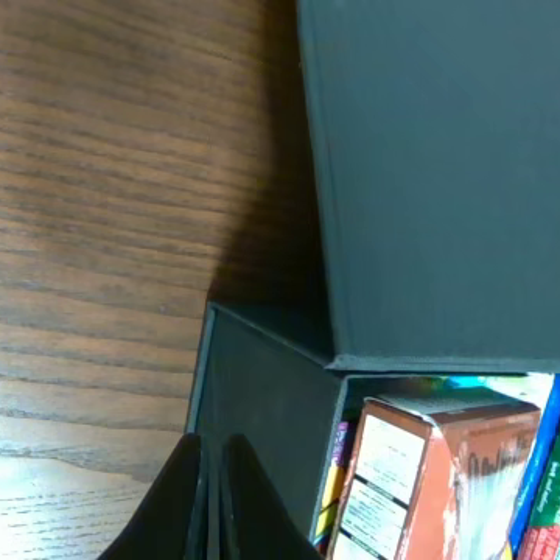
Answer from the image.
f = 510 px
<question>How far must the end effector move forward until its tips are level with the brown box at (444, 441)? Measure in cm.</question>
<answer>3.6 cm</answer>
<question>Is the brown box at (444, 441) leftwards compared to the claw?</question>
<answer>no</answer>
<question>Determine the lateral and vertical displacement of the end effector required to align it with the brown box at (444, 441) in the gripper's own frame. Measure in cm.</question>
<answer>6.6 cm to the right, then 3.0 cm down</answer>
